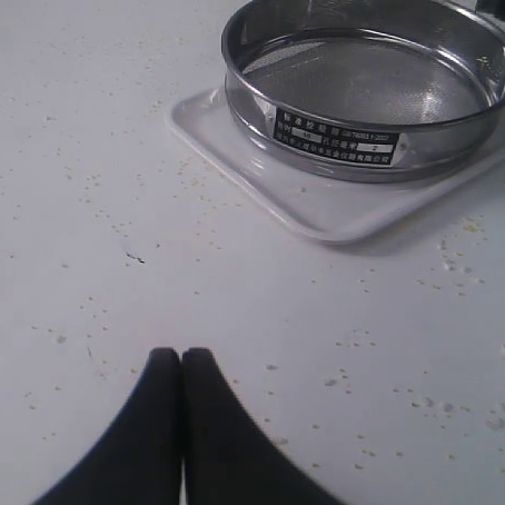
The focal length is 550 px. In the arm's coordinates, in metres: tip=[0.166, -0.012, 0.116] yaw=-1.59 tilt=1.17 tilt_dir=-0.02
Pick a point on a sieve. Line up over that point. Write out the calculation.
Sieve: pixel (374, 83)
Going straight down, the gripper lands: below the image
Gap right in the image ≈ 0.157 m
Gap up in the image ≈ 0.330 m
Image right, in the arm's axes = (cos(yaw), sin(yaw)) = (cos(-1.59), sin(-1.59)) = (-0.019, -1.000)
Image up, in the arm's axes = (-sin(yaw), cos(yaw)) = (1.000, -0.019)
Move = gap right * image right + gap up * image up = 0.157 * (-0.019, -1.000) + 0.330 * (1.000, -0.019) = (0.327, -0.163) m
New position = tip + move = (0.166, -0.012) + (0.327, -0.163) = (0.493, -0.175) m
Length of the move = sqrt(0.327^2 + (-0.163)^2) = 0.365 m
Lined up already (within 0.02 m)? 0.365 >= 0.02, so no
